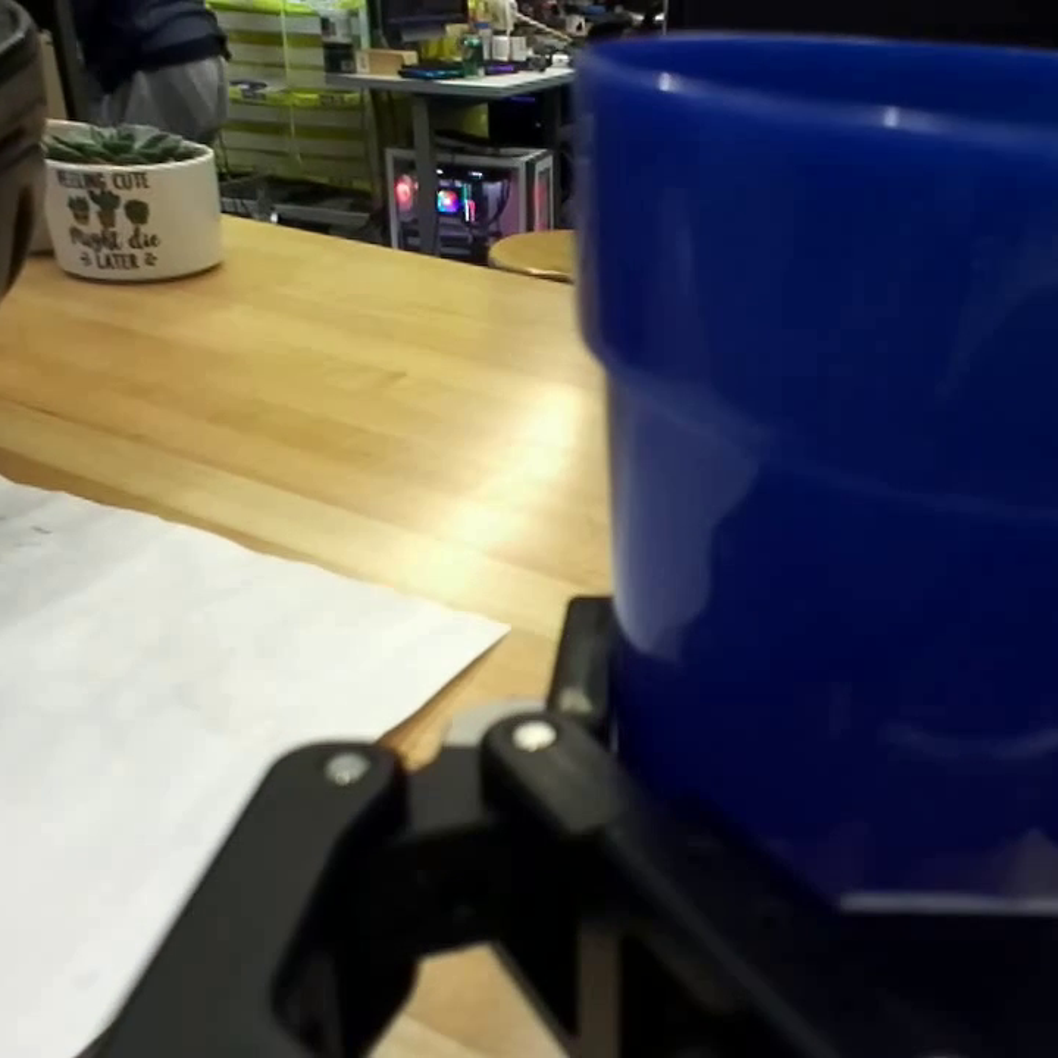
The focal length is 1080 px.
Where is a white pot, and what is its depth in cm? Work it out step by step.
Location: (130, 215)
Opposite edges: (129, 166), (137, 280)
Size in pixels = √((137 − 129)² + (280 − 166)²) = 114 px
Actual size ≈ 5.7 cm
Distance from the camera = focal length × actual size / size in pixels = 1080 × 5.7 / 114 = 54.0 cm
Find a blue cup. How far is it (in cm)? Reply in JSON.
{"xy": [1019, 299], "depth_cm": 7.6}
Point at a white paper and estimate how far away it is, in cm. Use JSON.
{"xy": [38, 670], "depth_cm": 25.7}
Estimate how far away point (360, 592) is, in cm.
29.9
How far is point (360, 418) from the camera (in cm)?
41.7
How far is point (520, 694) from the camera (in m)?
0.265
